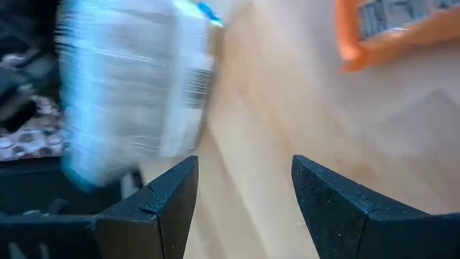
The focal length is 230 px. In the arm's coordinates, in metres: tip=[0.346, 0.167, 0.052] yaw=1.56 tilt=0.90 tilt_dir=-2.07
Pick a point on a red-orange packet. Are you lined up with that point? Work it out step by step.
Red-orange packet: pixel (384, 26)
Where the gripper would land, going straight down: (309, 159)
Gap right in the picture ≈ 0.047 m
Gap up in the picture ≈ 0.060 m
Picture right, in the arm's axes = (cos(yaw), sin(yaw)) = (cos(1.56), sin(1.56)) = (0.011, 1.000)
Picture up, in the arm's axes = (-sin(yaw), cos(yaw)) = (-1.000, 0.011)
Move = gap right × picture right + gap up × picture up = 0.047 × (0.011, 1.000) + 0.060 × (-1.000, 0.011) = (-0.059, 0.048) m
New position = tip + move = (0.346, 0.167) + (-0.059, 0.048) = (0.287, 0.215) m
Length of the move = √((-0.059)² + 0.048²) = 0.076 m
Lined up (within 0.02 m)? 0.076 ≥ 0.02, so no
